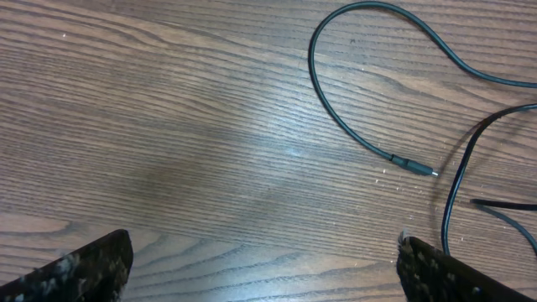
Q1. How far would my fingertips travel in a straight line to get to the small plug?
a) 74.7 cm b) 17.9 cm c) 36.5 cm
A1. b

